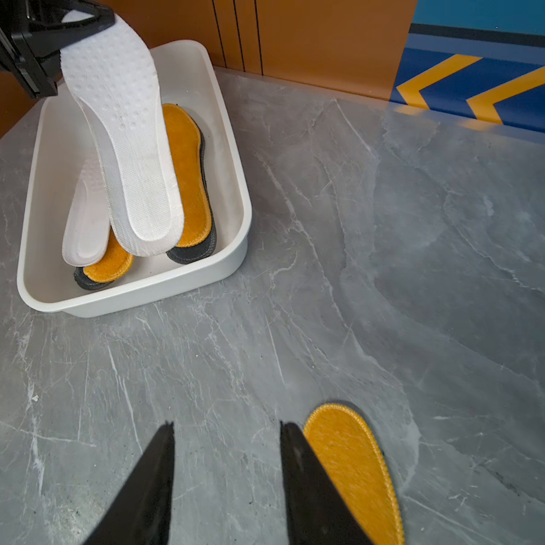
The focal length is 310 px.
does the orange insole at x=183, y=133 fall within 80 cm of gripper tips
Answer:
yes
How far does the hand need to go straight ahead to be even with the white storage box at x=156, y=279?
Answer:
18 cm
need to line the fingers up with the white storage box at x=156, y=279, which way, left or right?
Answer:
left
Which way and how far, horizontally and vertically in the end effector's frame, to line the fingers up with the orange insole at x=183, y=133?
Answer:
6 cm to the left, then 5 cm up
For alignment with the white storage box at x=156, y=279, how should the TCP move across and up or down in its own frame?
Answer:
7 cm to the left, then 5 cm down
